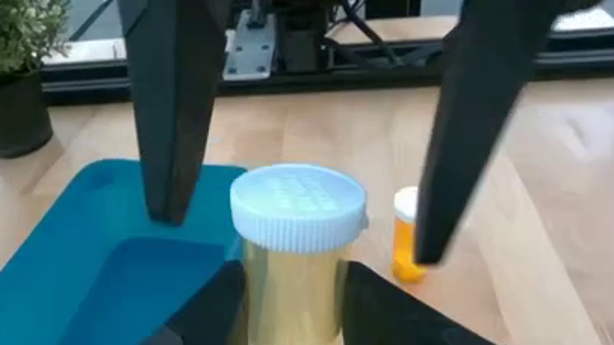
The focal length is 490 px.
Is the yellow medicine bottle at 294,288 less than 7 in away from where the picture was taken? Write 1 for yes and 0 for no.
1
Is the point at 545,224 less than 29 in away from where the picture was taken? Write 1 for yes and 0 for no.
1
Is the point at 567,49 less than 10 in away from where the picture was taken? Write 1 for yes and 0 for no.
0
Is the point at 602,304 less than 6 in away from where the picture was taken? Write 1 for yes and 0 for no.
0
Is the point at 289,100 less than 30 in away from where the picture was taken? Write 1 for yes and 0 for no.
1
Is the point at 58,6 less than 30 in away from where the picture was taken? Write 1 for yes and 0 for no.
1
